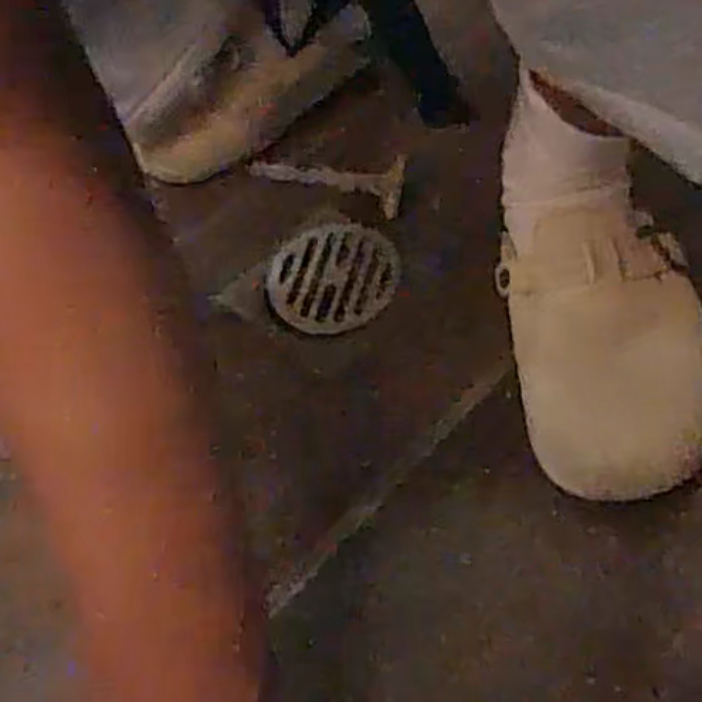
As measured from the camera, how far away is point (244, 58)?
1.863 feet

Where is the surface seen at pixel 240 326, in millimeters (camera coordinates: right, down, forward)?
(-64, -17, 503)

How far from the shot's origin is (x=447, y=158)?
1.844ft

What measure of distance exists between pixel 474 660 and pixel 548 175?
239mm

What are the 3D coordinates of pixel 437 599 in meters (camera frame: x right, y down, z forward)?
(0.042, 0.118, 0.439)

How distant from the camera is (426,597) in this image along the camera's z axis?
1.444 feet

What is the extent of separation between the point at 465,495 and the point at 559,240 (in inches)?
5.51

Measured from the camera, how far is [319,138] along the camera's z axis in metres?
0.60

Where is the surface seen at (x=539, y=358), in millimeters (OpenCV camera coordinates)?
(96, 1, 444)

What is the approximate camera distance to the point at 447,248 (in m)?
0.57

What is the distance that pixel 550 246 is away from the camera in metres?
0.44

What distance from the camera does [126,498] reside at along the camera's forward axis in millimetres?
452

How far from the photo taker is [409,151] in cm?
57.7

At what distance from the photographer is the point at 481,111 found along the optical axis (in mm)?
546
